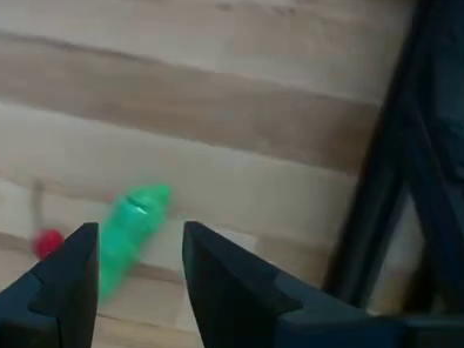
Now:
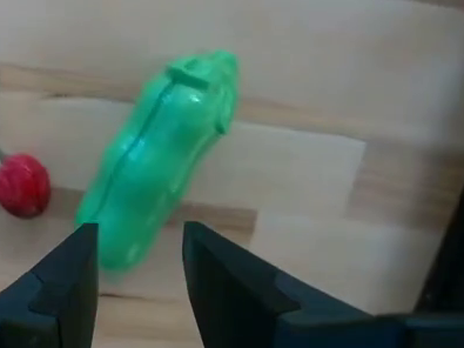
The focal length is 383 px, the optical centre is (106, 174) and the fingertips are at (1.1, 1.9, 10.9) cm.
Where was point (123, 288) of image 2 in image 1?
[105, 310]
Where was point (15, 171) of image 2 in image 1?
[47, 237]
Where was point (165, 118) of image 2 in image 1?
[125, 220]
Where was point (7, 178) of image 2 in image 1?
[42, 240]
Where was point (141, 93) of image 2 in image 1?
[116, 200]
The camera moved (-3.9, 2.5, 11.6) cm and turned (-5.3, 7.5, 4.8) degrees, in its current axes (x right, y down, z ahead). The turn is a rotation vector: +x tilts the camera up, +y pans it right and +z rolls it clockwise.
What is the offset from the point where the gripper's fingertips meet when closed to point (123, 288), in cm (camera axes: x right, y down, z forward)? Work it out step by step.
Match in image 1: (105, 310)
Lens distortion: small
Corrected for the turn = (105, 310) rotated by (5.3, -7.5, -4.8) degrees = (65, 274)
Disparity in x = 65 − 123 = -58 px
Pixels from centre = 65 − 106 = -41 px
Depth = (focal length × move right − pixels from centre × move ahead) ÷ disparity = (383 × (-3.9) − (-41) × 11.6) ÷ (-58) = (-1493.7 − (-475.6)) ÷ (-58) = -1018.1 ÷ (-58) = 17.6 cm
Right of the camera = (x − centre x) × depth ÷ focal length = (123 − 106) × 17.6 ÷ 383 = 0.8 cm
Down from the camera = (y − centre y) × depth ÷ focal length = (288 − 174) × 17.6 ÷ 383 = 5.2 cm
Offset = (right, down, depth) − fingertips = (0.8, 5.2, 17.6) − (1.1, 1.9, 10.9) = (-0.3, 3.3, 6.7) cm
Between the fingers? no
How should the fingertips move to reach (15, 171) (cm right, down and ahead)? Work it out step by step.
Match in image 1: (47, 237)
Lens distortion: small
Corrected for the turn = (47, 237) rotated by (5.3, -7.5, -4.8) degrees = (0, 209)
Disparity in y = 209 − 171 = 38 px
Pixels from centre = 209 − 174 = 35 px
Depth = (focal length × move down − pixels from centre × move ahead) ÷ disparity = (383 × 2.5 − 35 × 11.6) ÷ 38 = (957.5 − 406) ÷ 38 = 551.5 ÷ 38 = 14.5 cm
Right of the camera = (x − centre x) × depth ÷ focal length = (15 − 106) × 14.5 ÷ 383 = -3.4 cm
Down from the camera = (y − centre y) × depth ÷ focal length = (171 − 174) × 14.5 ÷ 383 = -0.1 cm
Offset = (right, down, depth) − fingertips = (-3.4, -0.1, 14.5) − (1.1, 1.9, 10.9) = (-4.5, -2.0, 3.6) cm
Between the fingers? no
